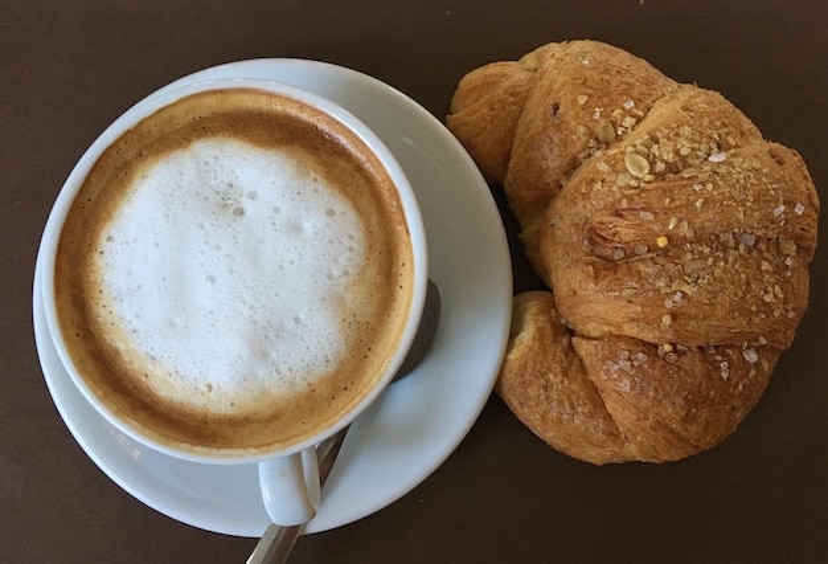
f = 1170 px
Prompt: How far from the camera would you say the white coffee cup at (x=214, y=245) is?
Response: around 314 millimetres

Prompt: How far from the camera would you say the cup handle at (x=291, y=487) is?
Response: around 320 millimetres

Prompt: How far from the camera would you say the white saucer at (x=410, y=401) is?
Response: around 361 millimetres

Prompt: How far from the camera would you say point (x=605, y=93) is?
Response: around 343 millimetres

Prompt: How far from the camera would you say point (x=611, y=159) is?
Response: around 333 millimetres

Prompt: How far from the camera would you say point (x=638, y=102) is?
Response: around 344 millimetres

